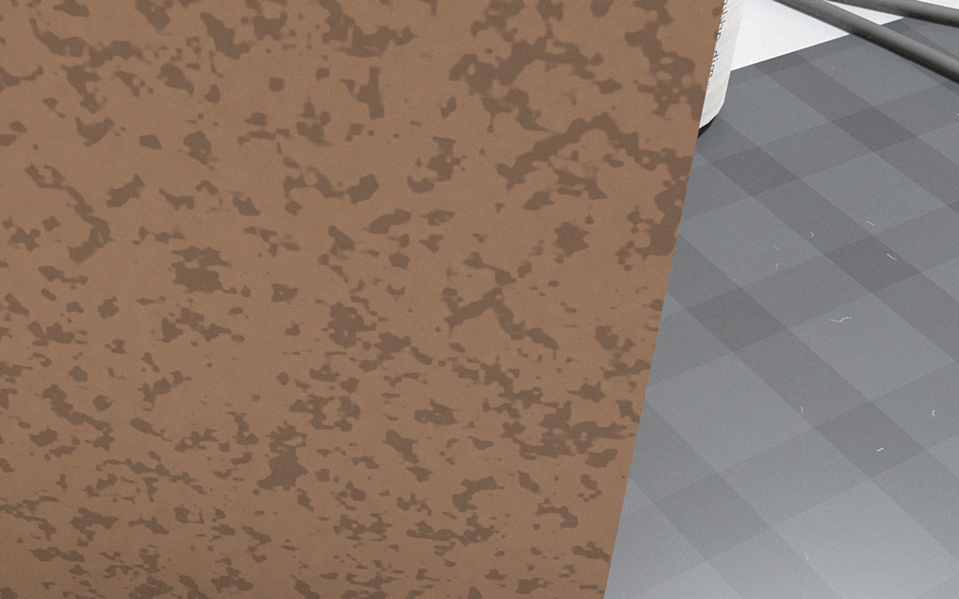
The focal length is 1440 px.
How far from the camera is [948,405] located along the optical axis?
405 millimetres

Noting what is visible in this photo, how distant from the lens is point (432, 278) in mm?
190

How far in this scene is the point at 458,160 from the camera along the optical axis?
0.18 meters

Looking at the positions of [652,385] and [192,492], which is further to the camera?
[652,385]

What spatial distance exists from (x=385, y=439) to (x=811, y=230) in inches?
11.17

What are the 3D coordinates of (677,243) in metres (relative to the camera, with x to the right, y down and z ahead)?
(0.062, -0.018, 0.453)

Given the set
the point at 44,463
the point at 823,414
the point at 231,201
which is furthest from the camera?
the point at 823,414

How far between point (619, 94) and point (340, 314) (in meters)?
0.05

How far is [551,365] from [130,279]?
58 millimetres

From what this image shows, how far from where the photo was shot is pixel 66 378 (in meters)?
0.21

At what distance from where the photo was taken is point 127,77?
0.17m

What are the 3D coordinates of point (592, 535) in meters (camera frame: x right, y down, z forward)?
(0.017, 0.036, 0.220)

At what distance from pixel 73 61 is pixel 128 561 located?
0.09 m

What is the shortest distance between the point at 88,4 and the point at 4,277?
0.151ft

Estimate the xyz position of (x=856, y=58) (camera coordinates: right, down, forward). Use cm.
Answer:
(14.4, -9.2, 55.0)

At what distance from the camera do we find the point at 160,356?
0.663 feet

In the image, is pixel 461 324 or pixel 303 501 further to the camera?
pixel 303 501

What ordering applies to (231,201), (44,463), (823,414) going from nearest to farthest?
(231,201)
(44,463)
(823,414)

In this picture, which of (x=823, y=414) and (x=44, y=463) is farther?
(x=823, y=414)

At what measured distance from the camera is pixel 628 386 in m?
0.20

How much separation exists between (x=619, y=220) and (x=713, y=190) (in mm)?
302

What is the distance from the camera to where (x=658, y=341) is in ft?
1.37

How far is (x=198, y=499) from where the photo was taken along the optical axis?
22.1 cm
